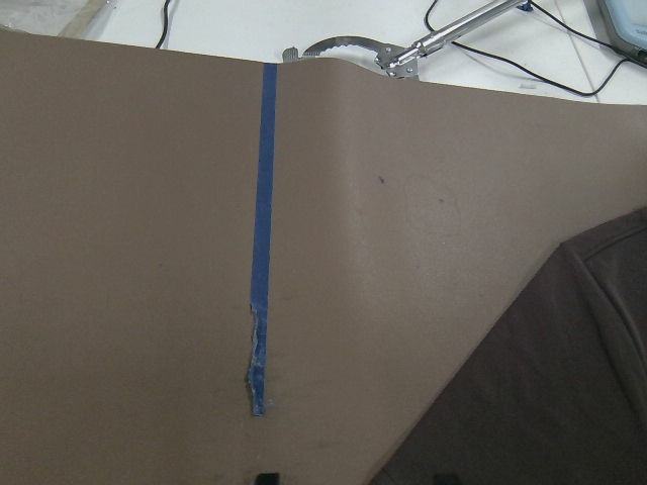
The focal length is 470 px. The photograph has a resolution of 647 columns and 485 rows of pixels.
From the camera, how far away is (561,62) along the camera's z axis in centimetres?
60.6

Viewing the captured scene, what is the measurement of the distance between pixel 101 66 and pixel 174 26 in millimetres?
212

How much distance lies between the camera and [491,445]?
24.8 cm

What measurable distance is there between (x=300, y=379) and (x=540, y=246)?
0.615ft

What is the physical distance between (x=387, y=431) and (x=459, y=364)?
0.191 feet

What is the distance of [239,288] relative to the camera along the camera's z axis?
268mm

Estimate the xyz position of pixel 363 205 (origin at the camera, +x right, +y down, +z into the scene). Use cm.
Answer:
(2.6, -2.6, 31.0)

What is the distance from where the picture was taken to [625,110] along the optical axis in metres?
0.404

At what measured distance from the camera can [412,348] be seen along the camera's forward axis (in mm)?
268

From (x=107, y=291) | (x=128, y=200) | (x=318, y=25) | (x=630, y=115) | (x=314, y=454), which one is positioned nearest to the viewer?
(x=314, y=454)

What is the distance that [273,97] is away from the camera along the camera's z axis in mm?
344

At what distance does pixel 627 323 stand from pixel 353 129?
0.222m

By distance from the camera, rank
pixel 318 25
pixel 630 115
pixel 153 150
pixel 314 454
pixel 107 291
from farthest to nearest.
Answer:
1. pixel 318 25
2. pixel 630 115
3. pixel 153 150
4. pixel 107 291
5. pixel 314 454

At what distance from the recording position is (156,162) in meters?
0.301

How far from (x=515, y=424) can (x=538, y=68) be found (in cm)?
49.5

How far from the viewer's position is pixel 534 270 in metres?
0.308

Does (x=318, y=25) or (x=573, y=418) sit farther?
(x=318, y=25)

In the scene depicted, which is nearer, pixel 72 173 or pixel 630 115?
pixel 72 173

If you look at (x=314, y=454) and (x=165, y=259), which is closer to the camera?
(x=314, y=454)

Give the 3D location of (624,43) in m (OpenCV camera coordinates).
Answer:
(0.401, -0.269, 0.624)

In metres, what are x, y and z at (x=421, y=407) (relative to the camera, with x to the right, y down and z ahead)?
(0.052, 0.087, 0.252)

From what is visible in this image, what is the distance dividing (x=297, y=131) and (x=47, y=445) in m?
0.235

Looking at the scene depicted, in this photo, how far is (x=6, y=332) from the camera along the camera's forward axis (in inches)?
9.30
